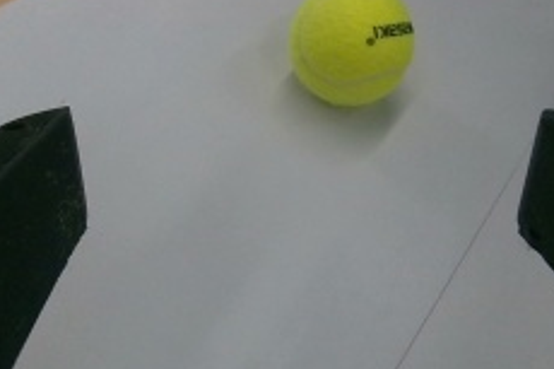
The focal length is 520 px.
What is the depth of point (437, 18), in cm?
35.8
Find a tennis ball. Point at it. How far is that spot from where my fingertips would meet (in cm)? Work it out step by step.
Where the fingertips would meet: pixel (292, 158), depth ≈ 10.8 cm
Tennis ball: pixel (352, 34), depth ≈ 25.2 cm
Forward = object depth - fingertip depth = 25.2 - 10.8 = 14.4 cm
Right of the fingertips ≈ 3.6 cm
Down from the fingertips ≈ -6.6 cm
Total distance = sqrt(forward^2 + right^2 + down^2) = sqrt(14.4^2 + 3.6^2 + (-6.6)^2) = 16.2 cm
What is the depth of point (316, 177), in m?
0.270
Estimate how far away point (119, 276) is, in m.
0.227
